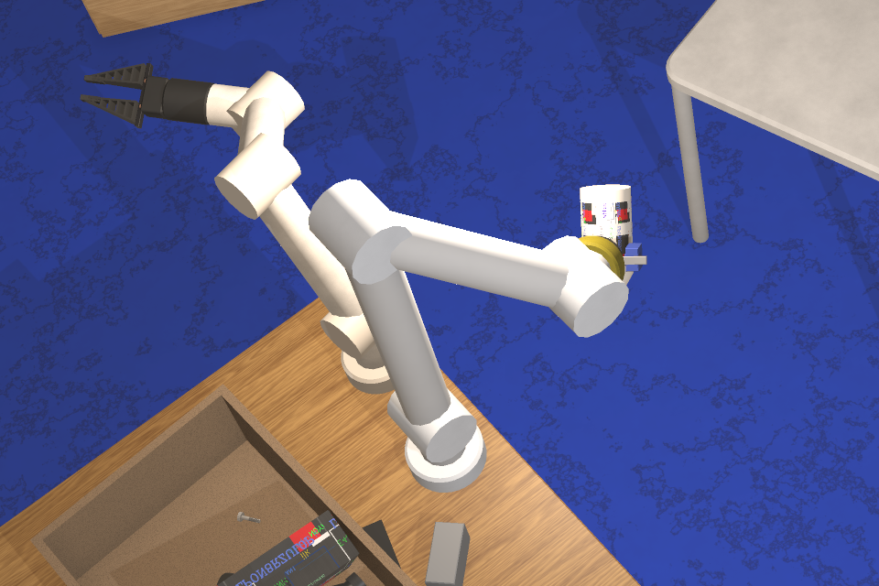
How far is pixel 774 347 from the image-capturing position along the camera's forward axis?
3.146 metres

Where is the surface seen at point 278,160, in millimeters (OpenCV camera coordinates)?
(-188, -155, 2186)

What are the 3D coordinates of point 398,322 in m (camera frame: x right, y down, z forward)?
(-0.044, 0.032, 2.038)

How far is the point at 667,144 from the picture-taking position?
342.1cm

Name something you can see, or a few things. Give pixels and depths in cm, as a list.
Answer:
- block (448, 555): 222.7 cm

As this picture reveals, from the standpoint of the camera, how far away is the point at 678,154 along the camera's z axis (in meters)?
3.404

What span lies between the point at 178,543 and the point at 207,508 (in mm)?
57

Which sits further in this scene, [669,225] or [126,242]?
[126,242]

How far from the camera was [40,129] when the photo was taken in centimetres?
374.1

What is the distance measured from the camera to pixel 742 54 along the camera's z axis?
2.912 m

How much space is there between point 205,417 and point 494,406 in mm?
944

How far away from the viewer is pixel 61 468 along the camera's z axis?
10.788 ft

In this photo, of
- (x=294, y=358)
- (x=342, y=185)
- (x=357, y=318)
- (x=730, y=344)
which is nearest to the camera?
(x=342, y=185)

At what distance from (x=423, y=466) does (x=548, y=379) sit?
914 mm

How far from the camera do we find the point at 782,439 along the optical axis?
304.9 cm

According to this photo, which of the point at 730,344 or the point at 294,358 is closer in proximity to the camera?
the point at 294,358

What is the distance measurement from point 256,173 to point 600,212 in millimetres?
409

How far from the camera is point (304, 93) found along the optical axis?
365.8 centimetres
